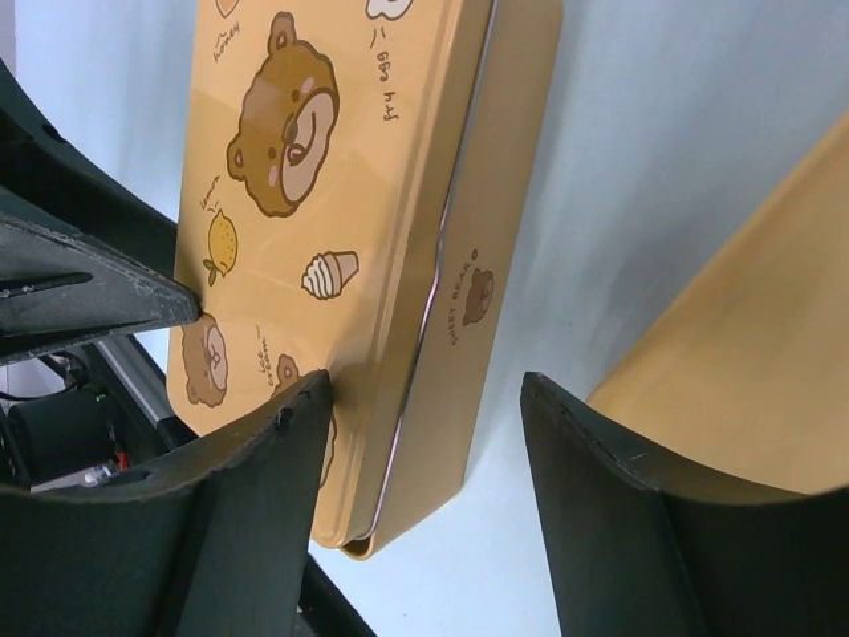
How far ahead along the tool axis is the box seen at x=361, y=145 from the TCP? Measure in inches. around 1.6 inches
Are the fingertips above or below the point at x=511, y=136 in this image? below
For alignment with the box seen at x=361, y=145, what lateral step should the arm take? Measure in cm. 1.7 centimetres to the left
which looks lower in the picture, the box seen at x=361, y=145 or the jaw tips the jaw tips
